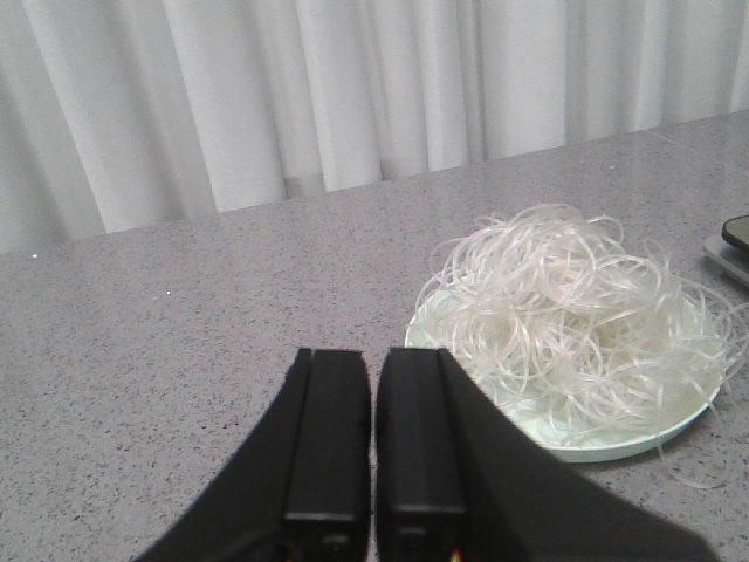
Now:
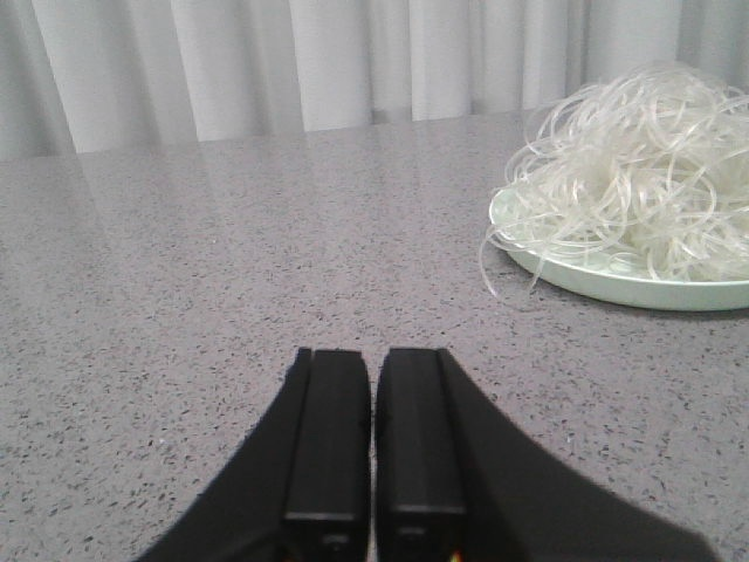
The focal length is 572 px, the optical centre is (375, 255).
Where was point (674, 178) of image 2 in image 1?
[566, 332]
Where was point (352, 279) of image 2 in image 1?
hidden
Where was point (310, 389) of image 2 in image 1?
on the gripper
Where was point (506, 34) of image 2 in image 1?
[407, 101]
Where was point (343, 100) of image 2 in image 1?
[253, 175]
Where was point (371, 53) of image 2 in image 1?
[277, 125]
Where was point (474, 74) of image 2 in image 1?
[381, 139]
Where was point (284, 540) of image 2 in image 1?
on the gripper
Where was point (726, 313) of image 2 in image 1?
[619, 459]
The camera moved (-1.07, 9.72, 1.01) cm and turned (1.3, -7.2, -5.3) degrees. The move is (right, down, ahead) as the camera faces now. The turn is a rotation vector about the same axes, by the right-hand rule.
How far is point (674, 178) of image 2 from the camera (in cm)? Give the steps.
Match in image 1: (566, 332)
Lens distortion: small
With the camera's turn undone = (566, 332) rotated by (-1.3, 7.2, 5.3) degrees = (641, 371)
Disparity in y = 371 - 178 = 193 px
Pixels from centre = 371 - 255 = 116 px
Depth = (focal length * move down - pixels from centre * move ahead) / disparity = (572 * 9.72 - 116 * 1.01) / 193 = (5559.84 - 117.16) / 193 = 5442.68 / 193 = 28.2 cm
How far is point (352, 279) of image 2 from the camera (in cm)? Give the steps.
Match in image 1: hidden, so can't triangulate
Depth: about 33.2 cm
